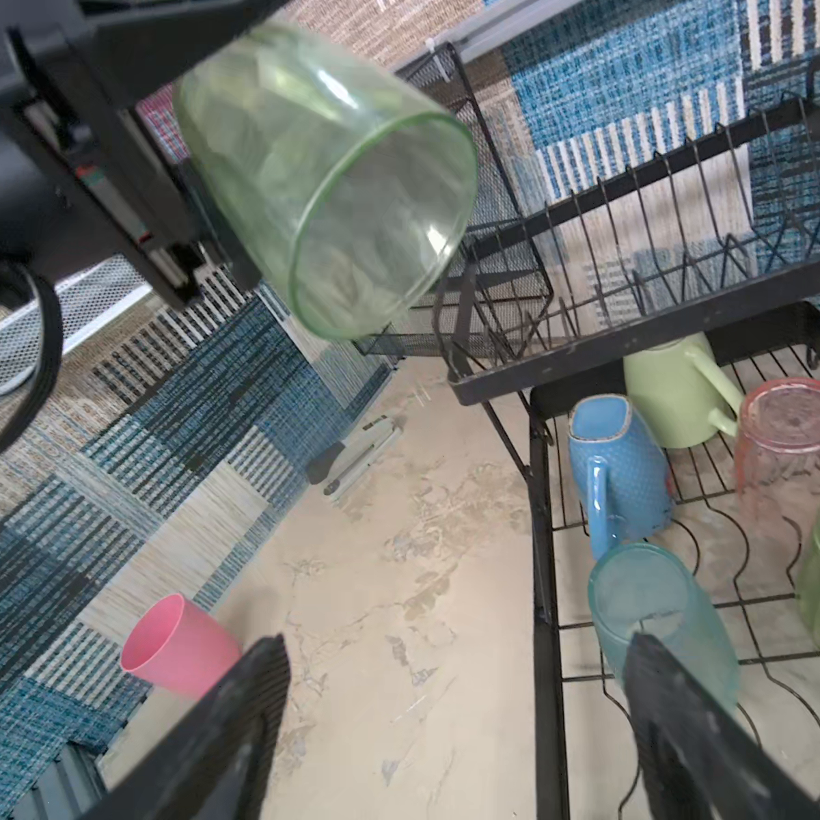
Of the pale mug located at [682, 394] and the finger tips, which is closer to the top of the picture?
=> the pale mug located at [682, 394]
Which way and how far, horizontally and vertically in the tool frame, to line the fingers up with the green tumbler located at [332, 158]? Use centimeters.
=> 3.7 cm to the left and 8.8 cm up
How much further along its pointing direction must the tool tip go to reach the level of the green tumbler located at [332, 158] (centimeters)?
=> about 8.9 cm
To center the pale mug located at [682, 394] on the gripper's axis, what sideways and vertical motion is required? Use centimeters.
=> 20.2 cm to the right and 8.8 cm down
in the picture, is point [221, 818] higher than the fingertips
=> no
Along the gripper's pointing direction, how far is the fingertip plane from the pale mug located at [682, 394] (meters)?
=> about 0.313 m
